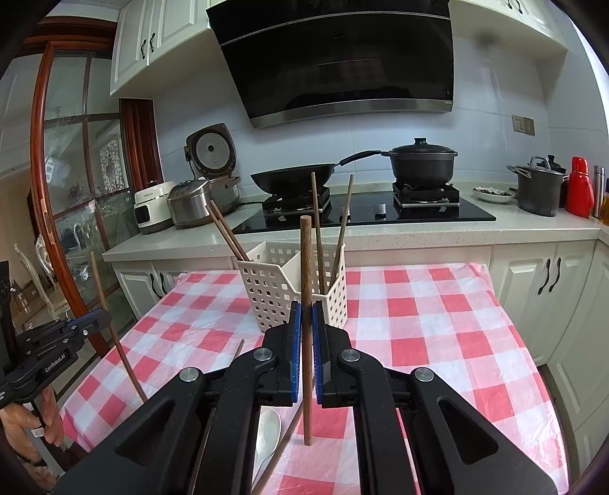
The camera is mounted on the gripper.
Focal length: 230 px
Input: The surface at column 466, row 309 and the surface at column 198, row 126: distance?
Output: 141.4 cm
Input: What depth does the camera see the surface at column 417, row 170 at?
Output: 63.4 cm
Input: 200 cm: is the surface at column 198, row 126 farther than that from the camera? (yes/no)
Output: no
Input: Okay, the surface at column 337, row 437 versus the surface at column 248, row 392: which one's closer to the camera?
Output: the surface at column 248, row 392
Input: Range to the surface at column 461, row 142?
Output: 84.7 cm
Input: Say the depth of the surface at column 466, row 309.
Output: 35.6 cm
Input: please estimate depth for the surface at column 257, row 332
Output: 40.8 cm
